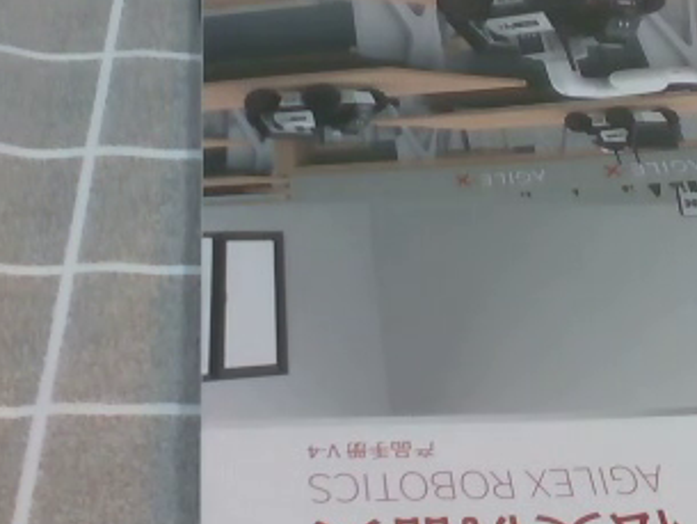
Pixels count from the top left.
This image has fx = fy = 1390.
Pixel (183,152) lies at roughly 0.339 m from the camera.
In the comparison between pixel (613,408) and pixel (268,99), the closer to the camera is pixel (613,408).
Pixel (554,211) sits 0.314 m from the camera.
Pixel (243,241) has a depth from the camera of 0.310 m.
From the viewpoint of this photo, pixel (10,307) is 0.305 m away.
